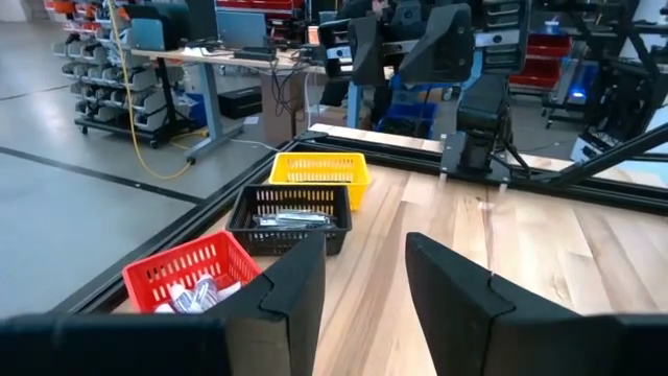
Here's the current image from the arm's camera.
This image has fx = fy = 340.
relative position of the red basket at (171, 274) wrt fingertips in gripper coords
Measure in inches.
left 7.6, down 6.2, forward 8.7

